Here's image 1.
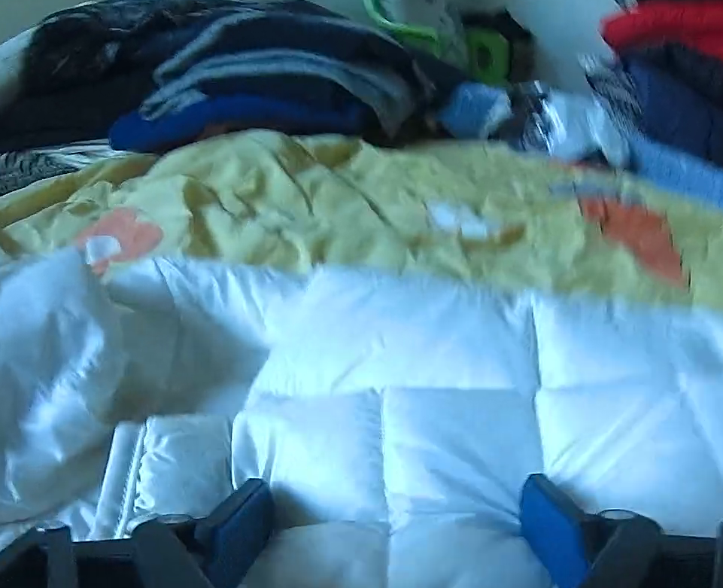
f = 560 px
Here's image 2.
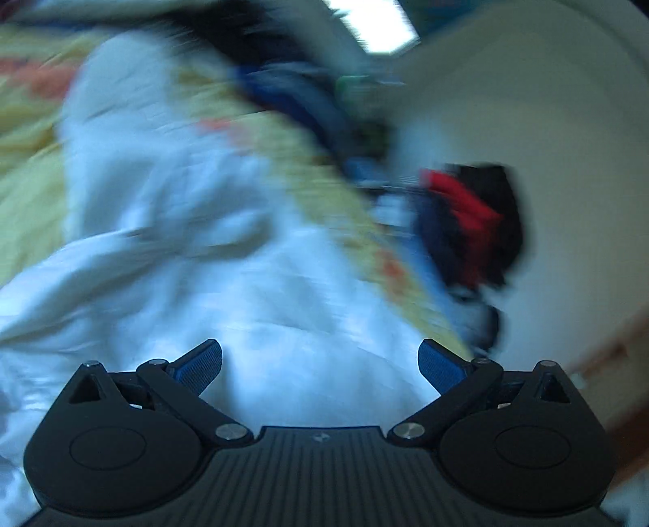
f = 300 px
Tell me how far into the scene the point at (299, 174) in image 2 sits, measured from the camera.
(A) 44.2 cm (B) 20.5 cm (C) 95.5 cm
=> A
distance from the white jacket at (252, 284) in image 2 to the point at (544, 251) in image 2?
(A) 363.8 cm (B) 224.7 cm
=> B
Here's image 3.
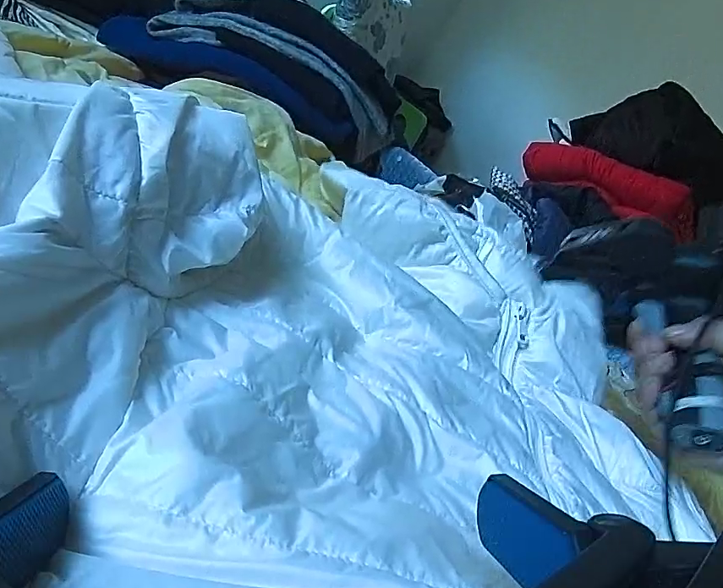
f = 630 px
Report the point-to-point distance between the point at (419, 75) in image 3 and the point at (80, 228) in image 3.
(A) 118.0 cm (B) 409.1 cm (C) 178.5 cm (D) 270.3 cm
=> D
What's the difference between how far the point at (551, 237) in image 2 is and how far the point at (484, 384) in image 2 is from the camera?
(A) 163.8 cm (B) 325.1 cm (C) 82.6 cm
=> A
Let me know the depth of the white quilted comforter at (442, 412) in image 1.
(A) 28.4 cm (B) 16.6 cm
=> B
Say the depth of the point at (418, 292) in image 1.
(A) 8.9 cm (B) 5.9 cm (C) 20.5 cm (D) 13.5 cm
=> C
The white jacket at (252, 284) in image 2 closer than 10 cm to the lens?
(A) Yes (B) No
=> B
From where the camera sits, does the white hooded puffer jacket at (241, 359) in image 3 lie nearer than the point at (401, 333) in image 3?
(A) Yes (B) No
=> A
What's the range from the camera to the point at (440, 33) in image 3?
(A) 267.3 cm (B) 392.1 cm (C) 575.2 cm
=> A
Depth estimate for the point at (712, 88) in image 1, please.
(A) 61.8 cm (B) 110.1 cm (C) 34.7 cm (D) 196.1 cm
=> B
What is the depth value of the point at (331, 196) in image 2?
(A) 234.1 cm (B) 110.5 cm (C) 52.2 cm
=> C
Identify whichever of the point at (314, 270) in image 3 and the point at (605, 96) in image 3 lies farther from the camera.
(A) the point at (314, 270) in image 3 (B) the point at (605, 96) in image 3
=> B
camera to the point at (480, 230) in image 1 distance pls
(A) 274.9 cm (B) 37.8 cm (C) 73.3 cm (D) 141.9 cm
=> B
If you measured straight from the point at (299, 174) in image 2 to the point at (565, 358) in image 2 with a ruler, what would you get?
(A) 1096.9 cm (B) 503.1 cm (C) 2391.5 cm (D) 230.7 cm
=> D
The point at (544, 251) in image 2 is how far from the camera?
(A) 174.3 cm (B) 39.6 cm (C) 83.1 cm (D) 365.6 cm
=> A
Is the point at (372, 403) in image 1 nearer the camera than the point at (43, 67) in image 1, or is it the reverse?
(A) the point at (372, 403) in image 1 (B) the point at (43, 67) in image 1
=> A
